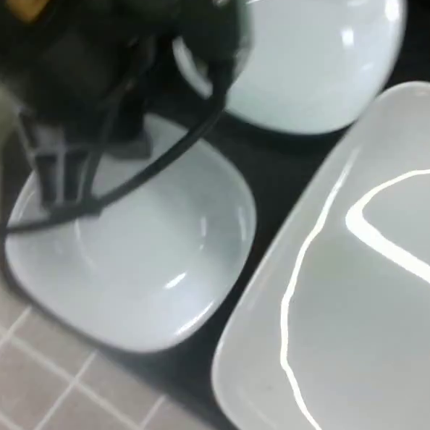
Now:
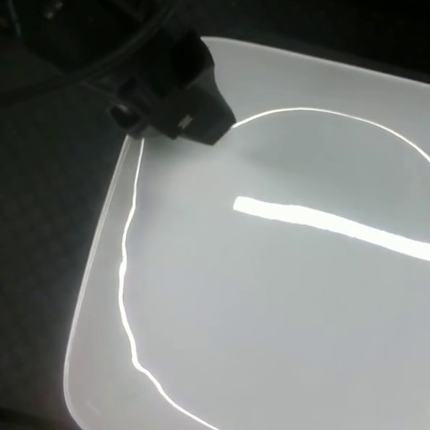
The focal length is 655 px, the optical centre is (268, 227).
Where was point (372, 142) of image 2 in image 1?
out of view
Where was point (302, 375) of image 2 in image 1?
[421, 426]
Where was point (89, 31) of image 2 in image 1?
moved
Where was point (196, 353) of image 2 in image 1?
[329, 371]
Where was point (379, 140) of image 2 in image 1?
out of view
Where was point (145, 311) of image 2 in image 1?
[295, 317]
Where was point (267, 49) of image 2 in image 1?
out of view
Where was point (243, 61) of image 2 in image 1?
out of view
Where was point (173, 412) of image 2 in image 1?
[294, 418]
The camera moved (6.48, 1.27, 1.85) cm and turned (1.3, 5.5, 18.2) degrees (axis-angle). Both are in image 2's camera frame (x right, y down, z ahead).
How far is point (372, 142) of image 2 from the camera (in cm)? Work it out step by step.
Match in image 1: out of view, so can't triangulate
Depth ≈ 38.8 cm
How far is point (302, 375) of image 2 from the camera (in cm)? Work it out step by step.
Match in image 1: (421, 426)
Lens distortion: small
Without the rotation = (421, 426) rotated by (-1.3, -5.5, -18.2) degrees = (413, 390)
Disparity in x = 413 − 302 = 111 px
Pixels from centre = 413 − 268 = 145 px
Depth = (focal length × move right − pixels from centre × move ahead) ÷ disparity = (655 × 6.48 − 145 × 1.85) ÷ 111 = (4244.4 − 268.25) ÷ 111 = 3976.15 ÷ 111 = 35.8 cm
